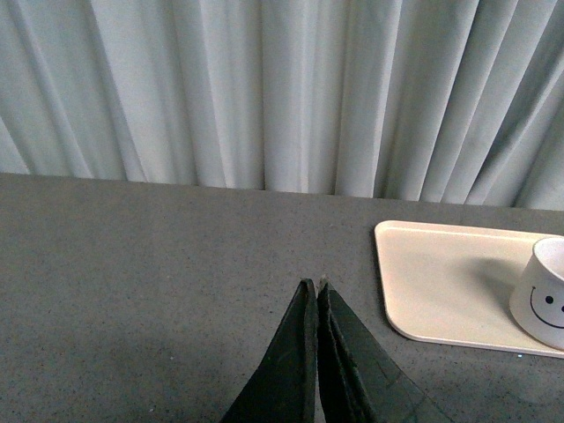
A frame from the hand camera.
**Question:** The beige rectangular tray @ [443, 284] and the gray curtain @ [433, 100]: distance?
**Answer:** 26.4 centimetres

